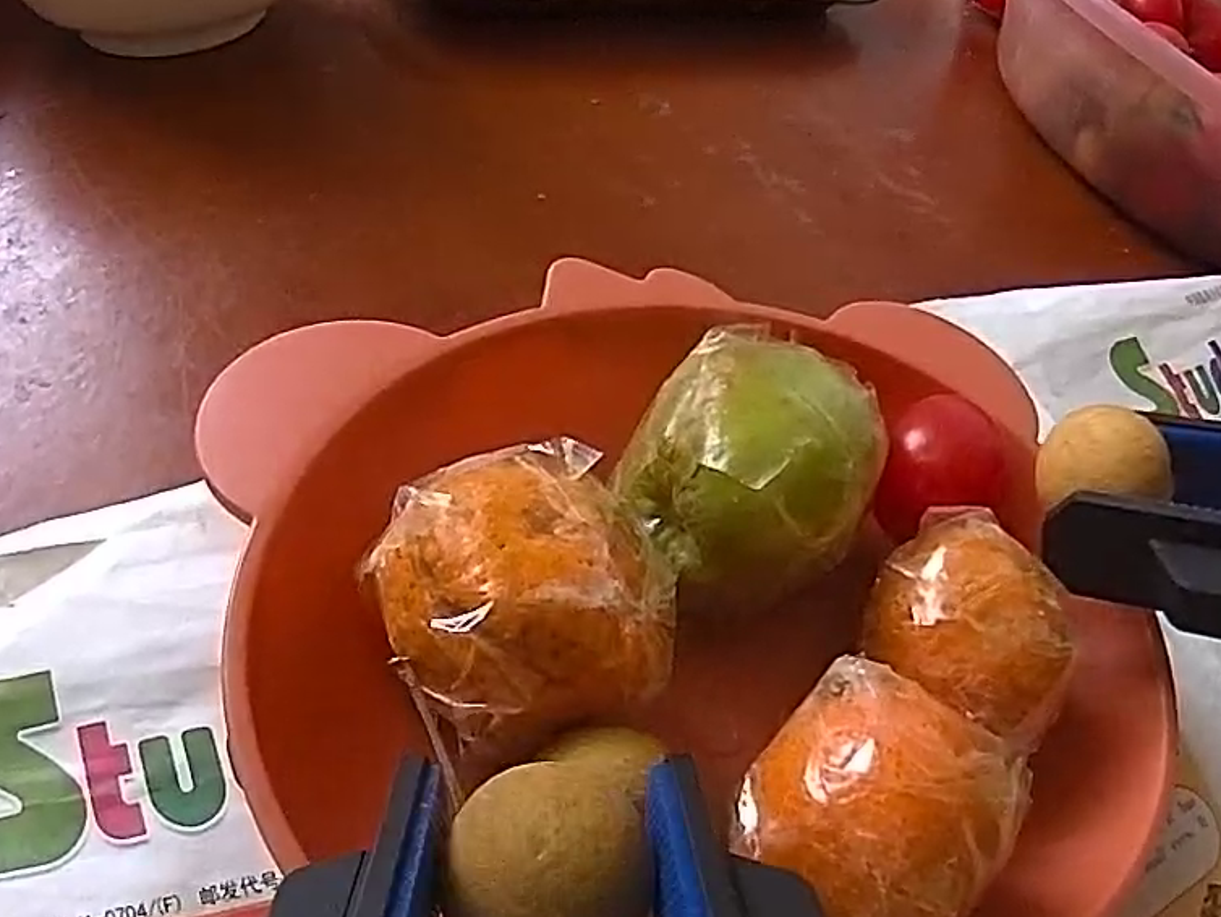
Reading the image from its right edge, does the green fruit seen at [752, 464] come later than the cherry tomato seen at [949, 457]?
yes
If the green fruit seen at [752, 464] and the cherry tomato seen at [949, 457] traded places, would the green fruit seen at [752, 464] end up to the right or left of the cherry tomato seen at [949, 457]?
right
